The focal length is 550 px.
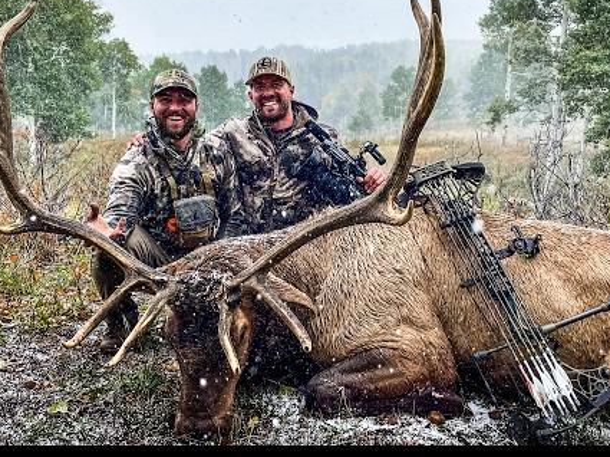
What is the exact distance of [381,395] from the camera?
286cm

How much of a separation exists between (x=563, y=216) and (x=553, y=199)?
387 millimetres

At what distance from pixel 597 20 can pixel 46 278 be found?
7.16 m

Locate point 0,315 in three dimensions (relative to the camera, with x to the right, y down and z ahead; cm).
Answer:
(-234, 67, 419)

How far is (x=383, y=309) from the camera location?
2947 mm

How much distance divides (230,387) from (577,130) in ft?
21.9

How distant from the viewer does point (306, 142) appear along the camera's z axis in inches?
173

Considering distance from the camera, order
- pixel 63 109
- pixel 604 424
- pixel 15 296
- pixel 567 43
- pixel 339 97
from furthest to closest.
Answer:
1. pixel 339 97
2. pixel 63 109
3. pixel 567 43
4. pixel 15 296
5. pixel 604 424

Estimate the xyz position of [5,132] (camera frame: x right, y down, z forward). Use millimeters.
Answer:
(-1466, -465, 2596)

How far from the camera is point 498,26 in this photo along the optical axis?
615 inches

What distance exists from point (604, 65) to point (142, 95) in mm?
30550

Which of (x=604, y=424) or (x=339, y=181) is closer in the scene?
(x=604, y=424)

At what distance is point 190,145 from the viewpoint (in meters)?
4.15

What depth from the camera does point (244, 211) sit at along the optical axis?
4348 millimetres

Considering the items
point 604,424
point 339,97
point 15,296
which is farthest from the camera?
point 339,97

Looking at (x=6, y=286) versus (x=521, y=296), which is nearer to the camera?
(x=521, y=296)

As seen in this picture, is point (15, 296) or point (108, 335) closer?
point (108, 335)

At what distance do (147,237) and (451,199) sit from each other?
213 centimetres

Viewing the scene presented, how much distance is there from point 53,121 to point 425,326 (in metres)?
10.3

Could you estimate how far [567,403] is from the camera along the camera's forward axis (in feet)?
8.70

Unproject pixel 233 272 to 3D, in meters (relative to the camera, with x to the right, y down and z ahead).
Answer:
(-0.36, 0.21, 2.72)

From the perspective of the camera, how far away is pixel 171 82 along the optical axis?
3960 mm

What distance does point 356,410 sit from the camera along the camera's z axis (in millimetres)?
2848
